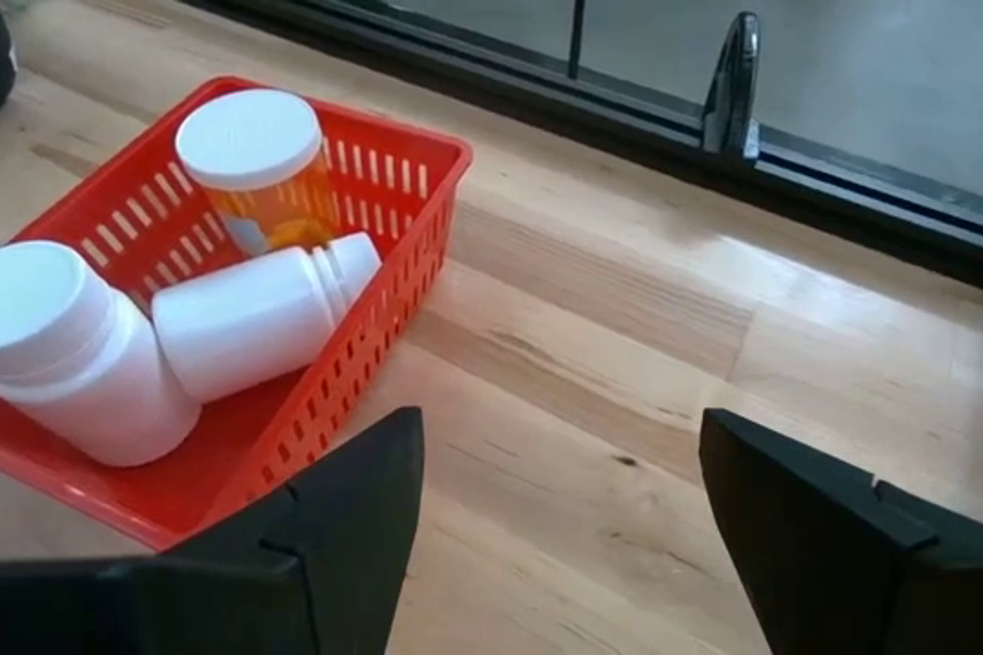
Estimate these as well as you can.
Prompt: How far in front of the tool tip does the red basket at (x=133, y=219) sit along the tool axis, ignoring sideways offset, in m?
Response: Around 0.106 metres.

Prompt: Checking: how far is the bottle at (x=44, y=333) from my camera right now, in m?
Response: Around 0.143 metres.

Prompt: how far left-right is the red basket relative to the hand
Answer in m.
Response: Left 0.143 metres.

